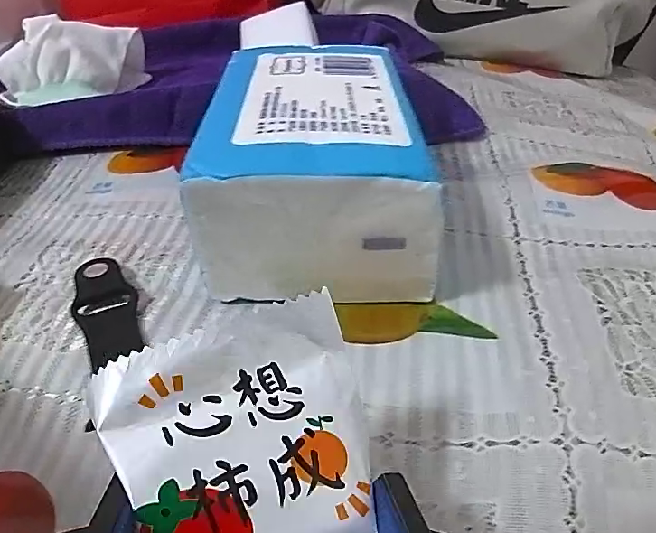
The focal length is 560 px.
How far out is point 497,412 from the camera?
16.6 cm

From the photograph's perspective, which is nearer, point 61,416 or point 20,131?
point 61,416

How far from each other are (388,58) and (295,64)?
51mm

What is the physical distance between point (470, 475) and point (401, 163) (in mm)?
102

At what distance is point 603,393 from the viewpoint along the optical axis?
0.17 meters

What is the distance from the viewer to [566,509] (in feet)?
0.45

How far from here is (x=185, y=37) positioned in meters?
0.48

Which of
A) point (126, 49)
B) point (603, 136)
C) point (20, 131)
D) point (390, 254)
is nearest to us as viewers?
point (390, 254)

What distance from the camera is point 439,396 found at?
0.564 feet

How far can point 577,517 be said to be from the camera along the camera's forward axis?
13.5cm

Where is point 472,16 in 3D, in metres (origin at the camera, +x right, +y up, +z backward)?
(0.134, 0.228, -0.459)

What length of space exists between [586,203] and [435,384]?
16.0cm

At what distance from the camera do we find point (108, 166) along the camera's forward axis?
12.36 inches

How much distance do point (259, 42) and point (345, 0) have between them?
0.17 meters

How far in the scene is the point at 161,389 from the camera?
10.9 cm

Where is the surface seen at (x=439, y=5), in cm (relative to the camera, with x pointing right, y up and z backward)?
(10.5, 23.7, -45.9)

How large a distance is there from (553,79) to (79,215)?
0.41 meters

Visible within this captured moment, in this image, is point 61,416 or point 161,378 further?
point 61,416

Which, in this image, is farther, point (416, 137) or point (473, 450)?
point (416, 137)

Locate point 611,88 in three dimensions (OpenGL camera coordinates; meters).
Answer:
(0.272, 0.175, -0.465)

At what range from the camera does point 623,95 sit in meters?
0.45

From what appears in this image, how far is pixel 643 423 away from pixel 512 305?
6.9cm

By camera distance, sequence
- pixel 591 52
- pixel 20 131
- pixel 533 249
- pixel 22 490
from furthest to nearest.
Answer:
pixel 591 52 → pixel 20 131 → pixel 533 249 → pixel 22 490
